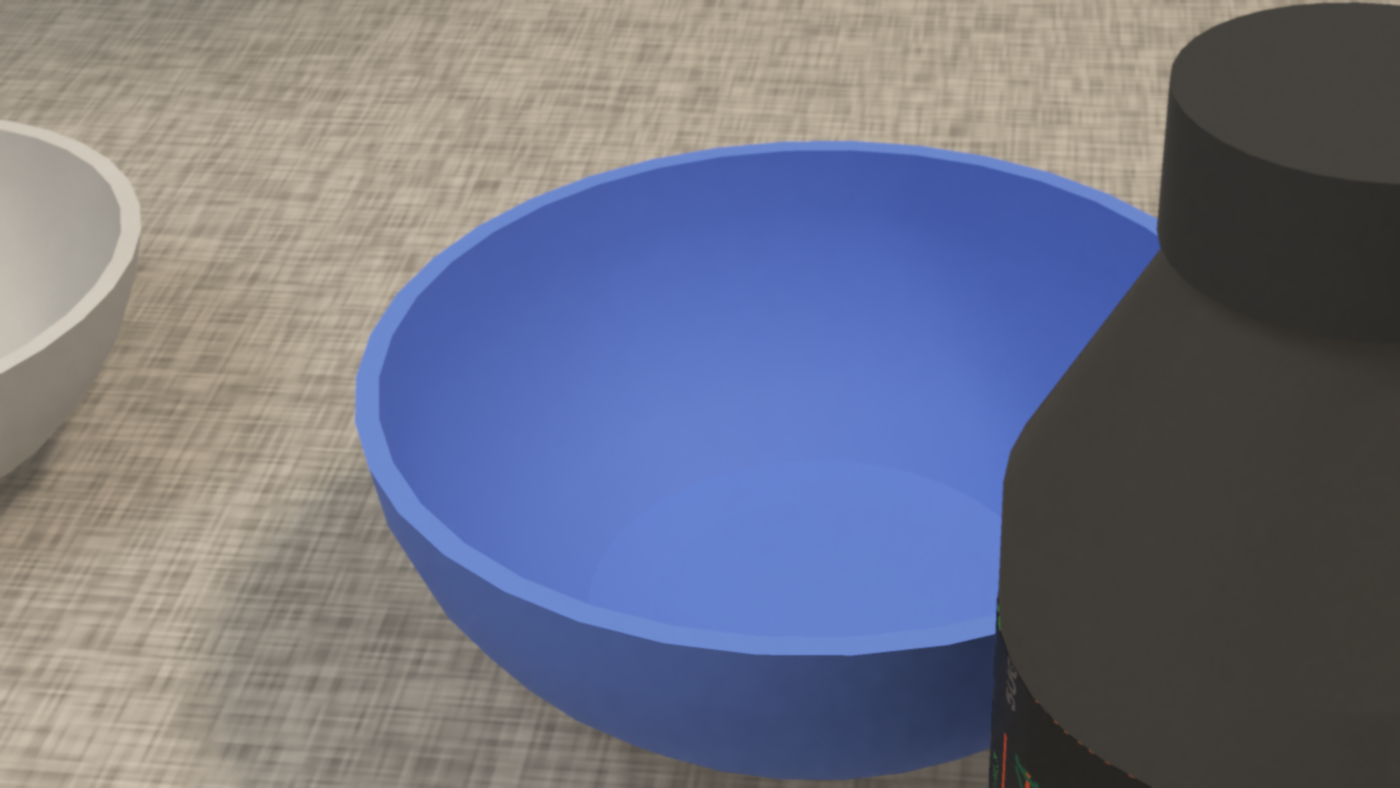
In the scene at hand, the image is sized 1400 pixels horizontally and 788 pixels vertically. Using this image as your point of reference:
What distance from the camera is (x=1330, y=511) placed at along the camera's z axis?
16.3cm

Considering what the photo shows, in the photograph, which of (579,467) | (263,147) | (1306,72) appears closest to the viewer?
(1306,72)

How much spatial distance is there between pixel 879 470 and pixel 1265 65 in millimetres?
168

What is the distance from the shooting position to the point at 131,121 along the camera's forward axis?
0.45 m

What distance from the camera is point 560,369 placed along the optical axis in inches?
12.84

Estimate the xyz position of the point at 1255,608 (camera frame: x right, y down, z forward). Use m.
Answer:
(0.042, 0.016, 0.166)

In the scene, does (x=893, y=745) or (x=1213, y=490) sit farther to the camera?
(x=893, y=745)

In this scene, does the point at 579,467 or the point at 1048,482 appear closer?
the point at 1048,482

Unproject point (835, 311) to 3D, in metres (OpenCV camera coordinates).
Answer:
(0.021, -0.013, 0.338)

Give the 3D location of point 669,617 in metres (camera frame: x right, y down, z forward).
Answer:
(-0.004, 0.031, 0.307)

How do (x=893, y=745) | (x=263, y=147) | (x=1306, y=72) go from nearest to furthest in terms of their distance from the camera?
(x=1306, y=72) < (x=893, y=745) < (x=263, y=147)

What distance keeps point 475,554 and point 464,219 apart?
0.17 m

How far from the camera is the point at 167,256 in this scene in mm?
403

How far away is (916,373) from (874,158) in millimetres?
33

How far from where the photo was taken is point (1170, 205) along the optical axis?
0.17m

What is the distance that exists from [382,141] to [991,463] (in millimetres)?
164

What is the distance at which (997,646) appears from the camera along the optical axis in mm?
196

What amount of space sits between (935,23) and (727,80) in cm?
5.0

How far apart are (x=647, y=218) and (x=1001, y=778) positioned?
15.0cm

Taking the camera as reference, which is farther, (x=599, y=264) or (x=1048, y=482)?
(x=599, y=264)

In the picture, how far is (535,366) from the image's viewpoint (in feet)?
1.06

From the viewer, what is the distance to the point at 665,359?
33.5cm

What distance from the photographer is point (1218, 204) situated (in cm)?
16.1
